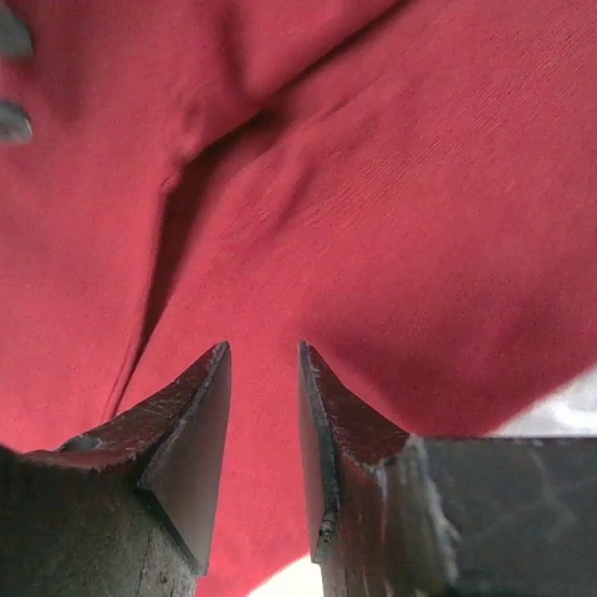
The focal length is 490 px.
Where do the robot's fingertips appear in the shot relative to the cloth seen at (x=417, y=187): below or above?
below
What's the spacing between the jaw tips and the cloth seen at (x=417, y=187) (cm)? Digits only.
6.7
